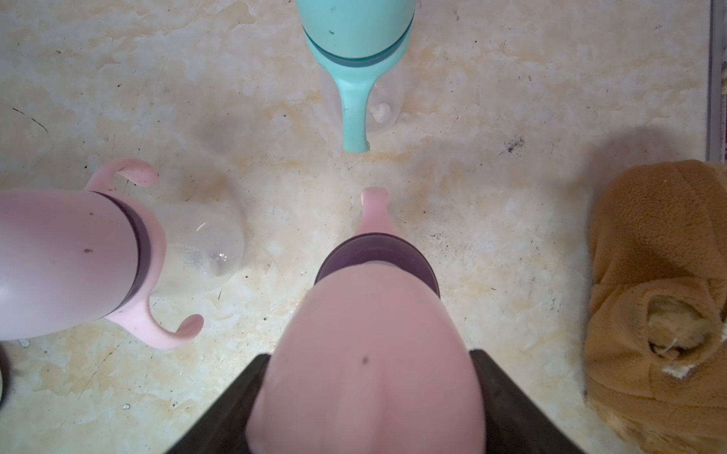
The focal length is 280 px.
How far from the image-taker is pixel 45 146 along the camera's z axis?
0.988 ft

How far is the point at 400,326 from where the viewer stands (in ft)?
0.239

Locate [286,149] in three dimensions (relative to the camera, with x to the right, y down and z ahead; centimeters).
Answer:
(-8.2, -7.8, 29.4)

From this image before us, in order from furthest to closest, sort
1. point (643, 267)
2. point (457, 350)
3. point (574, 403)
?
point (574, 403) > point (643, 267) > point (457, 350)

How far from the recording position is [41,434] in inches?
11.33

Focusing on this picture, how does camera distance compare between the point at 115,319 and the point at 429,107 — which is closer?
the point at 115,319

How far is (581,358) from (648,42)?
1.072 ft

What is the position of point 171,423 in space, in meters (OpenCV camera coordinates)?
(-0.195, 0.186, 0.286)

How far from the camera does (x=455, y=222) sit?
286mm

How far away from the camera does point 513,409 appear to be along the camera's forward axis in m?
0.069

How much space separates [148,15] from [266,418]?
42.1 cm

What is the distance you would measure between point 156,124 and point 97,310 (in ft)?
0.754

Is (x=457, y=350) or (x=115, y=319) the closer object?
(x=457, y=350)

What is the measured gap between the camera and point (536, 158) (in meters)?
0.287

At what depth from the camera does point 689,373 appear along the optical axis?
0.189 metres

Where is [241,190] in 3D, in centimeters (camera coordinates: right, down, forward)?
(-12.9, -3.7, 29.4)

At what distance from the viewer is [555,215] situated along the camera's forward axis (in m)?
0.284

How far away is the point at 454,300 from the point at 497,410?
0.720ft

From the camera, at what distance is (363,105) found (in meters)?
0.188

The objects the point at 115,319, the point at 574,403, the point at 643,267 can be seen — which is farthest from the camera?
the point at 574,403

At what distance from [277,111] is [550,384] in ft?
1.282

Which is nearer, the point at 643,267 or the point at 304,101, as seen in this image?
the point at 643,267

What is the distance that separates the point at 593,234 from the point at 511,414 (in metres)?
0.269
